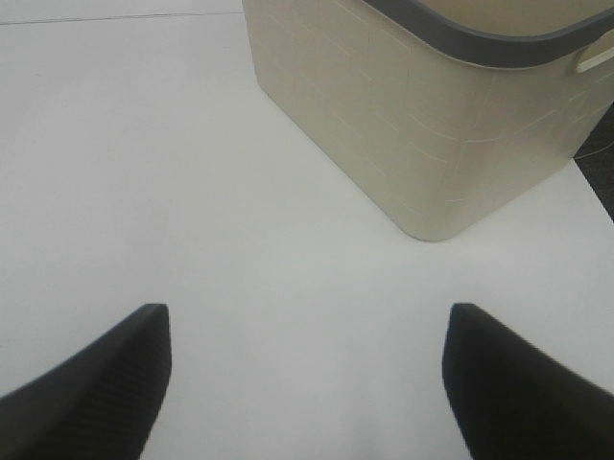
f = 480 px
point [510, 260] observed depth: 0.418 metres
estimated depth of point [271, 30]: 0.461 metres
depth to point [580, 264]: 0.415 metres
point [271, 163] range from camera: 0.491 metres
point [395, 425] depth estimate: 0.331 metres
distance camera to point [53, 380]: 0.081 metres
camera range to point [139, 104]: 0.549 metres
